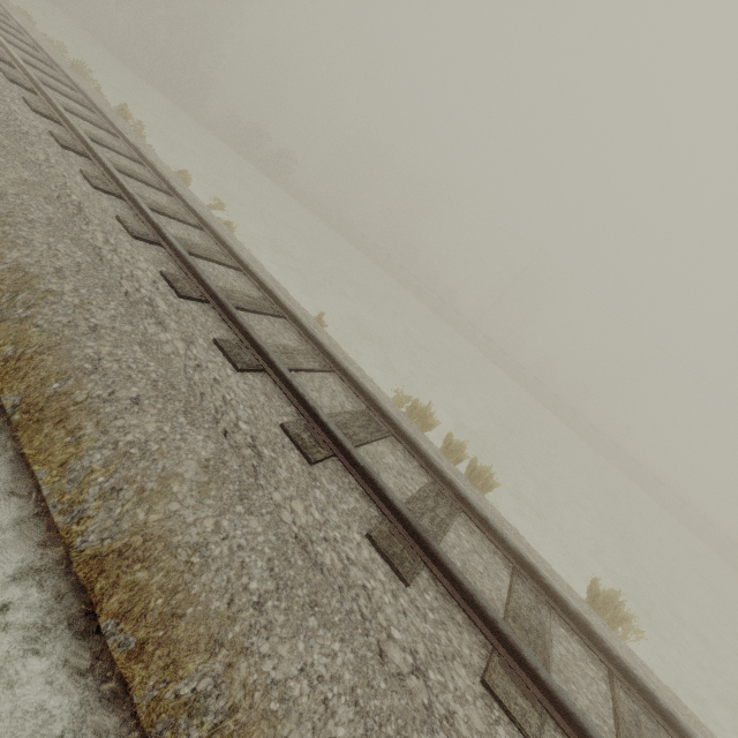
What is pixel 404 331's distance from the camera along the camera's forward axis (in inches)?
788

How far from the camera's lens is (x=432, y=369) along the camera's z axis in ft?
56.6

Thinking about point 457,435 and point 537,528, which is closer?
point 537,528

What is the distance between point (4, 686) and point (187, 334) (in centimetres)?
307

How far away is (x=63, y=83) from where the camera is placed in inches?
385

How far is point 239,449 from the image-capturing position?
3.49 metres

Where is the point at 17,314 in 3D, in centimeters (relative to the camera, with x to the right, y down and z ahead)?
(-327, -51, 344)

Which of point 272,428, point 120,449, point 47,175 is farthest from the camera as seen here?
point 47,175

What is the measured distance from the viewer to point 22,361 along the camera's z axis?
10.5 ft

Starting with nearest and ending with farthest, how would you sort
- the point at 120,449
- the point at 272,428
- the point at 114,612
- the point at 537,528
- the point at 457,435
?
1. the point at 114,612
2. the point at 120,449
3. the point at 272,428
4. the point at 537,528
5. the point at 457,435

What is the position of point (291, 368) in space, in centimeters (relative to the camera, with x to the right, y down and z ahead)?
(-107, -1, 506)

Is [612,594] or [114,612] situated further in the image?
[612,594]

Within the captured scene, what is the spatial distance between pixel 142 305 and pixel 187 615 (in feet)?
11.1

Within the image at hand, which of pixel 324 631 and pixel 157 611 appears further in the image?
pixel 324 631

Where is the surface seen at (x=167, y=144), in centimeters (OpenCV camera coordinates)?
(-1006, -1122, 1845)

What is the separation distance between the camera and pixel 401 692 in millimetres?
2643

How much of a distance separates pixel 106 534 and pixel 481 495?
5377 millimetres

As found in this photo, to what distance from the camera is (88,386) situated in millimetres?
3135

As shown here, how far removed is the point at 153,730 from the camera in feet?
6.92

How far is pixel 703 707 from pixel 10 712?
1214 cm

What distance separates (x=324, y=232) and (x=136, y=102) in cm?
1434
